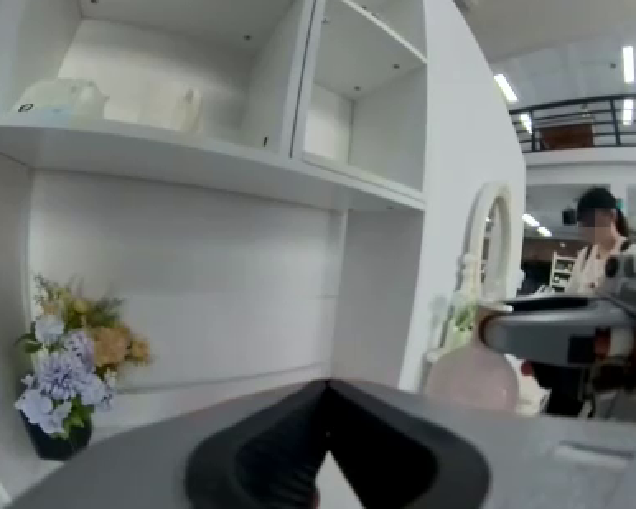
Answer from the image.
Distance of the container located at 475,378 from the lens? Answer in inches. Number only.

6.1

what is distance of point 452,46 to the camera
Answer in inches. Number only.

39.4

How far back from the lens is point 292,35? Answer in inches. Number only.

11.5

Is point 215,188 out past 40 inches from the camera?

No.

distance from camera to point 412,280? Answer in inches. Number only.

18.8

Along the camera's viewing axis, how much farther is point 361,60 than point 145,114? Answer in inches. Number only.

6.8

